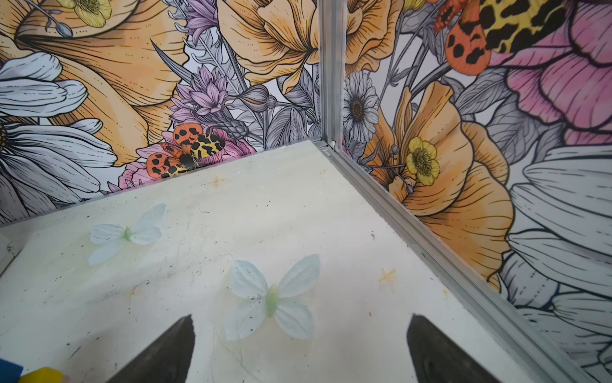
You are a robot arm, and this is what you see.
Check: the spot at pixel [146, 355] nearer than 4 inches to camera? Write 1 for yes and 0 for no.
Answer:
1
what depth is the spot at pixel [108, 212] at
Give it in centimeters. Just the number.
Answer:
34.5
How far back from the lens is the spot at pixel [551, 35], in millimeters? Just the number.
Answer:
171
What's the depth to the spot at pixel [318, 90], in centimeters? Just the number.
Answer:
47.3
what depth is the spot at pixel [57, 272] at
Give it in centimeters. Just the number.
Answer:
26.5
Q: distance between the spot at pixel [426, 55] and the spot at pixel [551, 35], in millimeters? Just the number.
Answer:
112
